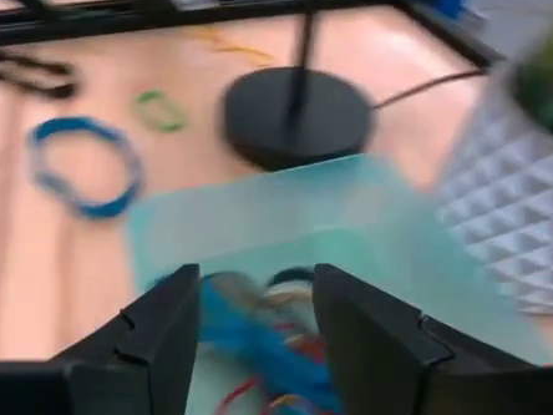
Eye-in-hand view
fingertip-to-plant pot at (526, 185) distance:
19.5 cm.
